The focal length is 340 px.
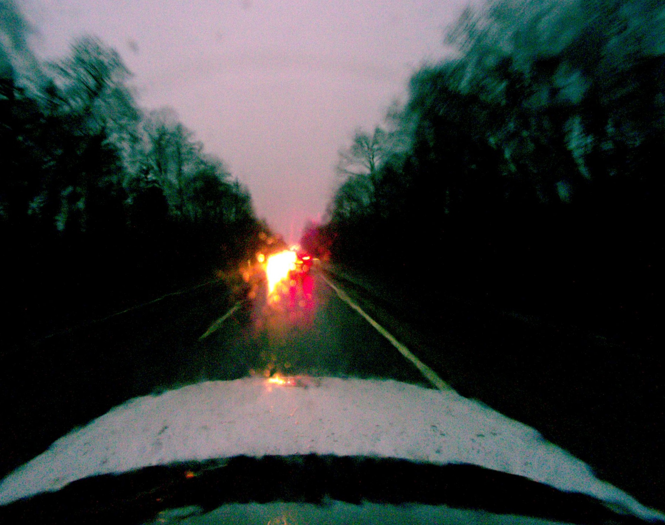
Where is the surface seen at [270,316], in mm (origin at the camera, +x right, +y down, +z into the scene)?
(-1474, 1265, 8008)

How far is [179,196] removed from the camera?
1564 inches

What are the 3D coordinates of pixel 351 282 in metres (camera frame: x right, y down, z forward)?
(0.95, 1.02, 17.52)

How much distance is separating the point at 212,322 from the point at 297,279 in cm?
1729

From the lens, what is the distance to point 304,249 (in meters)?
24.2

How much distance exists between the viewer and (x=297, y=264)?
24066 millimetres

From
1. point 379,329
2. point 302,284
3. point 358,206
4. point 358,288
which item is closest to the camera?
point 379,329

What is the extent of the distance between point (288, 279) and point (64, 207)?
552 inches

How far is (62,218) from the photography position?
60.5 feet

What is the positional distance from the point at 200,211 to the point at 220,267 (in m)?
8.32

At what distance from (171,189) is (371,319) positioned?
3869 cm

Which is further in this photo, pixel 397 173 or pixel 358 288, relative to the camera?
pixel 397 173

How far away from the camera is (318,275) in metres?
24.2

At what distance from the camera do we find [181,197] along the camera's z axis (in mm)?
39759

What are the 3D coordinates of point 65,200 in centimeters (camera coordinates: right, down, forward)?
(-1296, -295, 1506)

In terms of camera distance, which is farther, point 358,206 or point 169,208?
point 358,206

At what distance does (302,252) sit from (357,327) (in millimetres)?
17500

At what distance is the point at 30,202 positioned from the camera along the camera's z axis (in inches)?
603

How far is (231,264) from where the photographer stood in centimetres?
5320

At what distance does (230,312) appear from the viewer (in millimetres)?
8499

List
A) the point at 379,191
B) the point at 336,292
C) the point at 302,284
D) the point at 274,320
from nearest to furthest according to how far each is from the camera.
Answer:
the point at 274,320 < the point at 336,292 < the point at 302,284 < the point at 379,191

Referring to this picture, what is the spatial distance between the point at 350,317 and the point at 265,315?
6.66 feet

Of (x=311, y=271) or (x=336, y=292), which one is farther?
(x=311, y=271)
